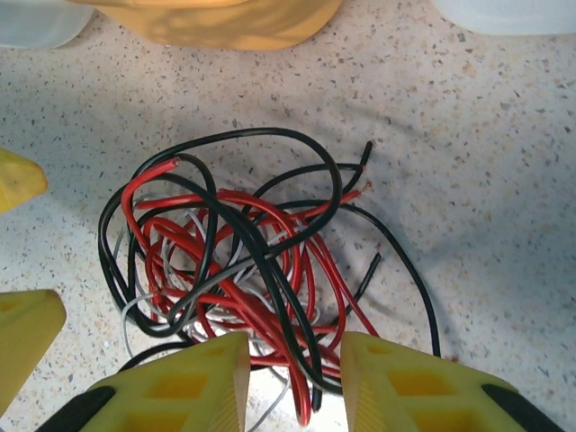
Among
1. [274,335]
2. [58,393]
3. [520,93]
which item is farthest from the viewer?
[58,393]

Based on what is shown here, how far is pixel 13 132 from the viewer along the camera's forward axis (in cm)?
24.9

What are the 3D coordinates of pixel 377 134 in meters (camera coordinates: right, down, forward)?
(0.045, -0.043, 0.178)

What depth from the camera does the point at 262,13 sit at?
0.146 metres

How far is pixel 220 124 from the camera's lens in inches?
8.01

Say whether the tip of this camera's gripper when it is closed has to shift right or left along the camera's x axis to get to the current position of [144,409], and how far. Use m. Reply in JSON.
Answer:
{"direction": "left", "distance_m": 0.026}

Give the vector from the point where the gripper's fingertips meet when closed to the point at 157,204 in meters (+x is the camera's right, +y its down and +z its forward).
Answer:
(-0.057, -0.041, 0.055)

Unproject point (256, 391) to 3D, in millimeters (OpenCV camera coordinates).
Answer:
(-17, 92, 189)

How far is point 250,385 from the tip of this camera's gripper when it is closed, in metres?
0.114

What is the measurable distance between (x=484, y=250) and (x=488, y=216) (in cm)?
1.6

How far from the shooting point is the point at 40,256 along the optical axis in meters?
0.236

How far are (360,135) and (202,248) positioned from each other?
98 millimetres

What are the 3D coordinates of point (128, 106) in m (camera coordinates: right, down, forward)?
(-0.102, -0.072, 0.222)

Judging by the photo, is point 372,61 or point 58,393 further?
point 58,393

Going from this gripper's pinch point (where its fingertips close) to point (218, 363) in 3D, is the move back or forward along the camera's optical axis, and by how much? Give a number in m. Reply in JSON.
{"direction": "back", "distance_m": 0.020}

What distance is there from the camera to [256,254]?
116 millimetres

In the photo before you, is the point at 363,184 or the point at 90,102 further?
the point at 90,102

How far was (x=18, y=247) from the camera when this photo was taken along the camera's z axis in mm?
242

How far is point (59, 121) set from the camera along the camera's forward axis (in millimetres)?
238

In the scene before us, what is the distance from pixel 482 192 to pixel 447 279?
0.144 feet

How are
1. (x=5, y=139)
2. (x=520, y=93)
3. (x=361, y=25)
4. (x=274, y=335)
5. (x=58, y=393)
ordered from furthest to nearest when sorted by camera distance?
1. (x=5, y=139)
2. (x=58, y=393)
3. (x=361, y=25)
4. (x=520, y=93)
5. (x=274, y=335)

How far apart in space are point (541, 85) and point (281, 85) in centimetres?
12.5

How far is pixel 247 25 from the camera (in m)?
0.156

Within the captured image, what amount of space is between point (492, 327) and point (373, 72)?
5.36 inches

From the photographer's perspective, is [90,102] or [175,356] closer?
[175,356]

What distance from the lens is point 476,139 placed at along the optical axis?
165 millimetres

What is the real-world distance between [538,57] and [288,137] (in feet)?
0.403
